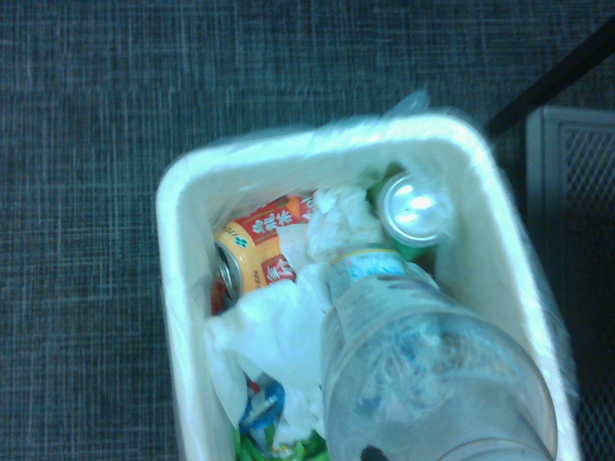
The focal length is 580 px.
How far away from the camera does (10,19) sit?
0.363m

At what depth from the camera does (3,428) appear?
0.331 m
